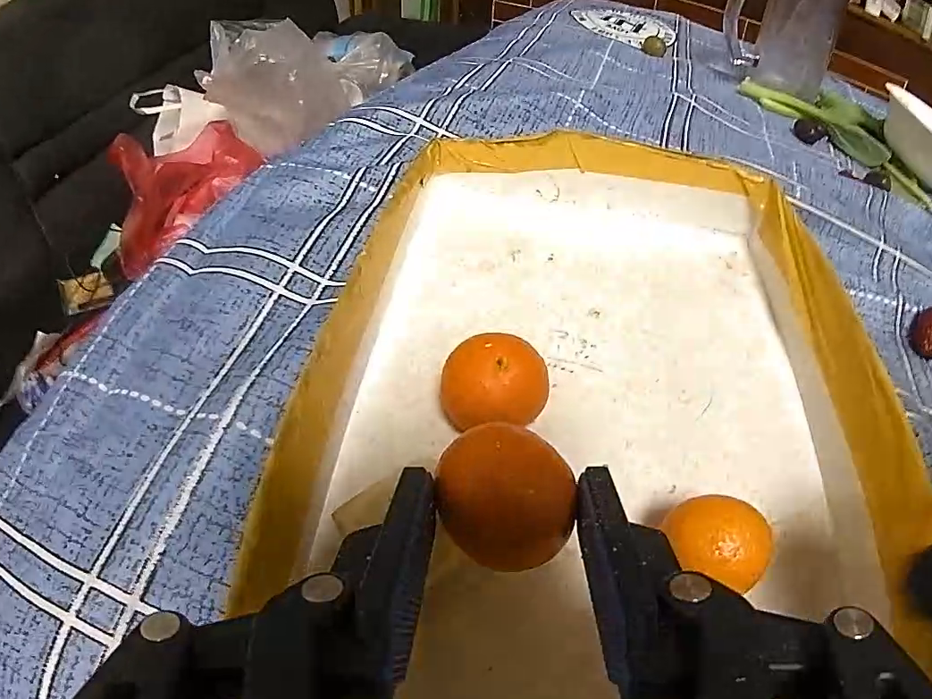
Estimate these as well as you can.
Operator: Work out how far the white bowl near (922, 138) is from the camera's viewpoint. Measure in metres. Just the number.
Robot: 0.356
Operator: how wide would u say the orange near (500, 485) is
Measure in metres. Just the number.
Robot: 0.033
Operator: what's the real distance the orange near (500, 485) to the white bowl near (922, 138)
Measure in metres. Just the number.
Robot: 0.487
